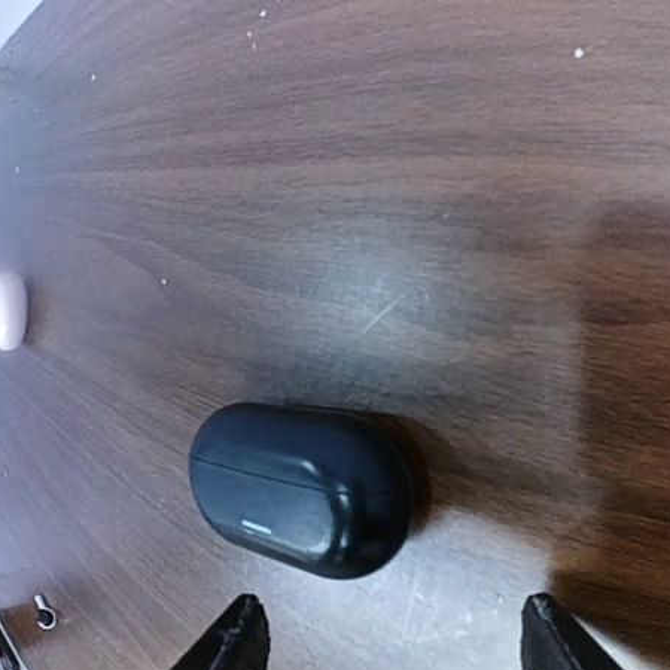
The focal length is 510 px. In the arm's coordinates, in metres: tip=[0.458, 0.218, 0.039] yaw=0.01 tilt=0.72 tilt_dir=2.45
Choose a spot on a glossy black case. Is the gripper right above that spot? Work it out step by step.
Glossy black case: at (300, 484)
Going straight down, the gripper lands at: (447, 584)
Gap right in the image ~ -0.022 m
Gap up in the image ~ 0.028 m
Image right, in the arm's axes = (cos(yaw), sin(yaw)) = (cos(0.01), sin(0.01)) = (1.000, 0.010)
Image up, in the arm's axes = (-sin(yaw), cos(yaw)) = (-0.010, 1.000)
Move = gap right * image right + gap up * image up = -0.022 * (1.000, 0.010) + 0.028 * (-0.010, 1.000) = (-0.022, 0.028) m
Target = tip + move = (0.458, 0.218) + (-0.022, 0.028) = (0.436, 0.246) m
Distance to move = sqrt((-0.022)**2 + 0.028**2) = 0.036 m
Lined up (within 0.02 m)? 0.036 >= 0.02, so no
